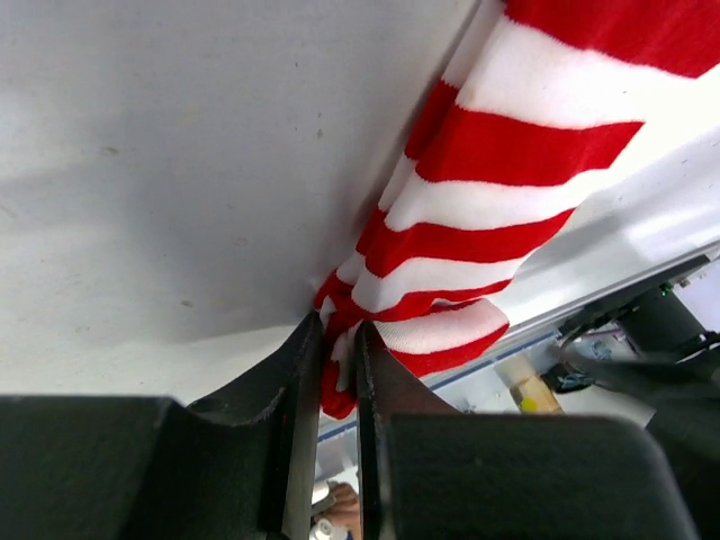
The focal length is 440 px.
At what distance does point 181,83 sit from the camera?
2.40 inches

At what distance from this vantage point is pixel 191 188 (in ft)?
0.256

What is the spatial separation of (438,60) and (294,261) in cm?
5.9

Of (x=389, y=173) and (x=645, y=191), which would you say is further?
(x=645, y=191)

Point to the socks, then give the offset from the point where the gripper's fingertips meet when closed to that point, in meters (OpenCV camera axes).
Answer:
(495, 214), offset (0.043, -0.033, -0.031)

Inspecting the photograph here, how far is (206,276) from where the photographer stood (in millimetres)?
102

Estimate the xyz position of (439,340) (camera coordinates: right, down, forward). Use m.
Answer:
(0.029, 0.024, 0.158)

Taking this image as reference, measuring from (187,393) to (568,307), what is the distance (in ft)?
1.082

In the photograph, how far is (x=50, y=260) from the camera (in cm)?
7.7

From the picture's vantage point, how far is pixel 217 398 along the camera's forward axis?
79 millimetres

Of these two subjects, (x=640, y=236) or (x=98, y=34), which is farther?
(x=640, y=236)

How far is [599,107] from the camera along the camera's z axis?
3.83 inches

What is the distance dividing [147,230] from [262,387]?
3.7 cm

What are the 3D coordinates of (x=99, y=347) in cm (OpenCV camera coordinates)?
(-6.3, 1.8, 10.7)

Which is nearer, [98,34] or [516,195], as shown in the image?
[98,34]

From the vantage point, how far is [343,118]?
3.15 inches

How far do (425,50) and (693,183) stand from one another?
22.1 cm

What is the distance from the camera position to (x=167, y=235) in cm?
8.5
